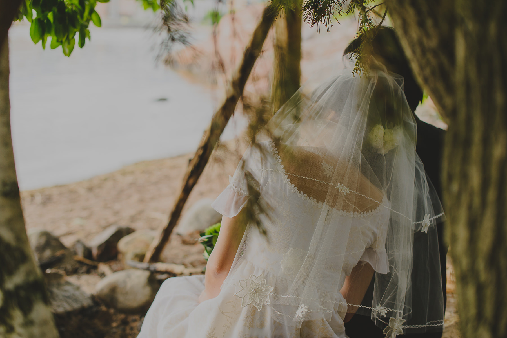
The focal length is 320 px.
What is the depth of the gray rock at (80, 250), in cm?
294.7
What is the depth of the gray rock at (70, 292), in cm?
229.7
